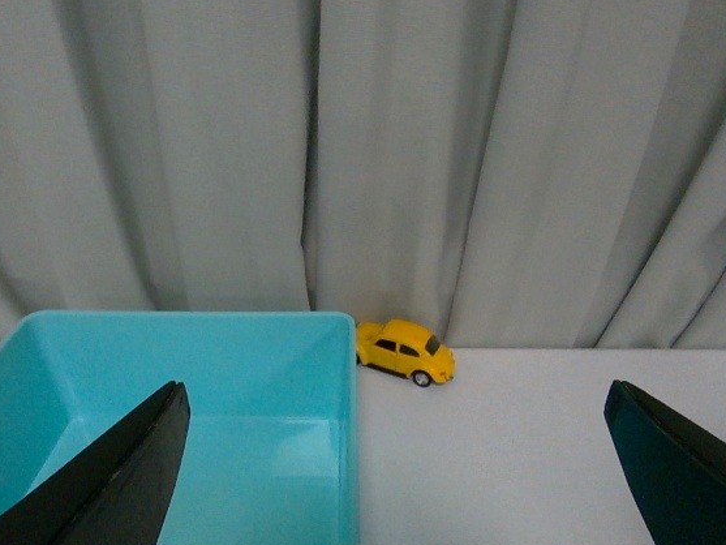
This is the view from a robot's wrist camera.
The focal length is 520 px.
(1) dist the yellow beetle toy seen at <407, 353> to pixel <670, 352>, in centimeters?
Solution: 28.0 cm
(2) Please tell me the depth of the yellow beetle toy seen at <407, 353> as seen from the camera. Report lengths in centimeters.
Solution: 45.6 cm
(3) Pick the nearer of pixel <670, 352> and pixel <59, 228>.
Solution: Pixel <59, 228>
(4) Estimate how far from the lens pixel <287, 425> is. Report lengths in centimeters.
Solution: 42.1 cm
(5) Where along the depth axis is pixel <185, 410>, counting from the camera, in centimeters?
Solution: 10.0 cm
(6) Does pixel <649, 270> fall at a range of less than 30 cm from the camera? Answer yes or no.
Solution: No
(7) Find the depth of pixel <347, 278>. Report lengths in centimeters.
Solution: 46.1 cm
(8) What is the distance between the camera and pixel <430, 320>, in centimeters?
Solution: 49.9 cm
